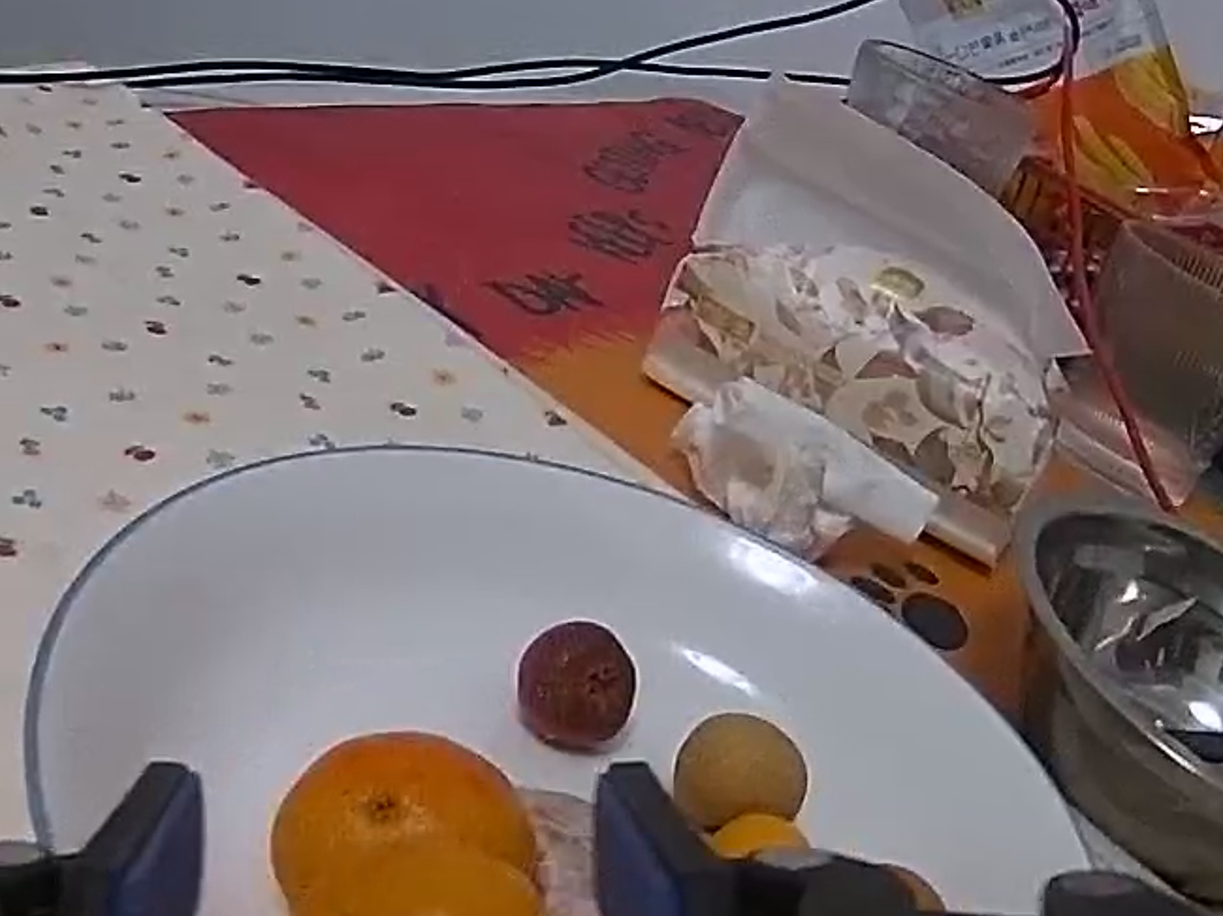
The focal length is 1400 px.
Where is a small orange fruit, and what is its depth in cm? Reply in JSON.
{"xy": [381, 790], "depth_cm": 21.8}
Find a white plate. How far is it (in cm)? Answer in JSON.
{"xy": [298, 604], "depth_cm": 28.6}
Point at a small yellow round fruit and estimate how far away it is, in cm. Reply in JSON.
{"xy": [736, 766], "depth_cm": 27.0}
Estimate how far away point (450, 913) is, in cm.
19.4
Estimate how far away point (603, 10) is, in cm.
96.8
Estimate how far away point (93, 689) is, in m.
0.232
